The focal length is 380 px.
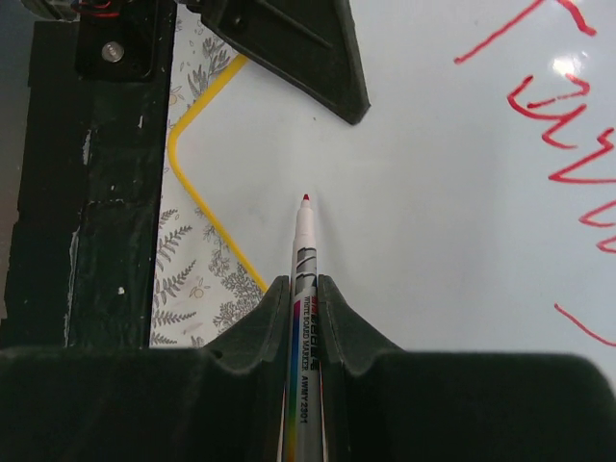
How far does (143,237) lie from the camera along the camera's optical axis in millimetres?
324

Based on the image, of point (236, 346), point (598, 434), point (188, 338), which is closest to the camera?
point (598, 434)

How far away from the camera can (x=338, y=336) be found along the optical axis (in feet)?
0.292

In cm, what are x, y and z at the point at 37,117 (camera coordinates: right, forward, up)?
(-24.2, 33.4, 10.5)

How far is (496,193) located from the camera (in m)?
0.172

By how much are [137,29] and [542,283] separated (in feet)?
1.241

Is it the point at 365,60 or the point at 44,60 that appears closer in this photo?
the point at 365,60

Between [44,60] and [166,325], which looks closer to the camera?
[166,325]

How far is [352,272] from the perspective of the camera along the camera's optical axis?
21.1cm

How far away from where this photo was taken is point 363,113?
0.179 m

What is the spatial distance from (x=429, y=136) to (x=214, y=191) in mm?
131

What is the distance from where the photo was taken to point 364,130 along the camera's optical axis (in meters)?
0.185

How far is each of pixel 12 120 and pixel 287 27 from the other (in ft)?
0.995

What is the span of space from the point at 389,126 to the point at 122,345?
0.274m

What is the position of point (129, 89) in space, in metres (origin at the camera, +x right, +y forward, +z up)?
(-0.162, 0.340, 0.133)

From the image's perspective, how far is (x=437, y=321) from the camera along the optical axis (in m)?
0.202

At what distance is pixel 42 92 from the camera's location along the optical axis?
0.337 meters
